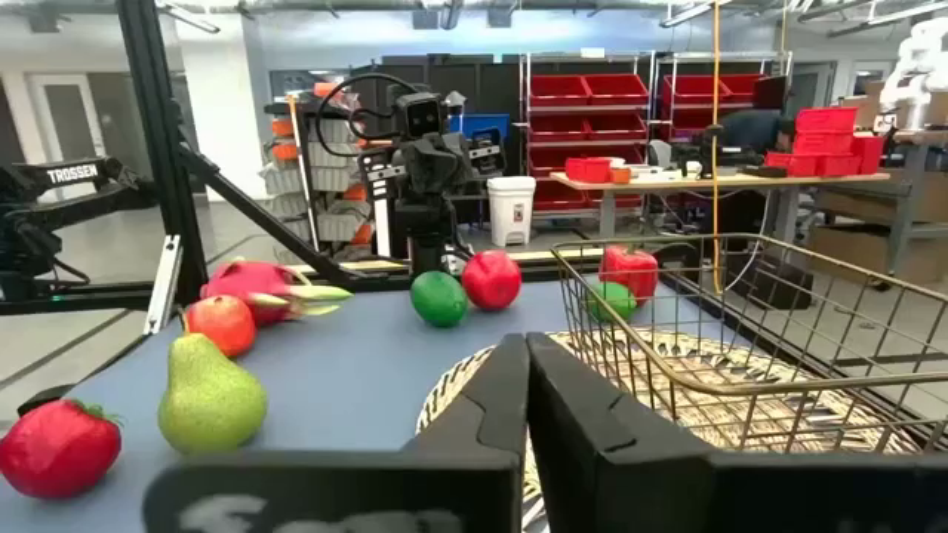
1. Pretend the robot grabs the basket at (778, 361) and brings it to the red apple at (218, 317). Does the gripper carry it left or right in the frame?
left
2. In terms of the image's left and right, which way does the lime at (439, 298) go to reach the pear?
left
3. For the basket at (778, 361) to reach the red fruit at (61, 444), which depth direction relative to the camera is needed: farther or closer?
closer
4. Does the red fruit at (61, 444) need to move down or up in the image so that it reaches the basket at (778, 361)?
up
